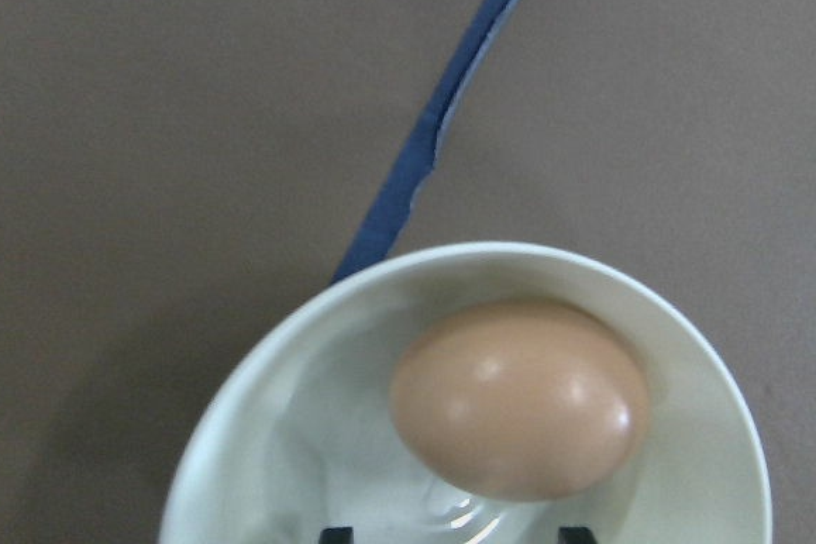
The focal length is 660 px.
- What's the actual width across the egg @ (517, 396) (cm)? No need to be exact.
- About 4 centimeters
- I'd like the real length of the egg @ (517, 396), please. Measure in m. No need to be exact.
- About 0.06 meters
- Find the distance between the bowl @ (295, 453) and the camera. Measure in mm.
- About 157 millimeters
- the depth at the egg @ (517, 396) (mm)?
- About 138 millimeters
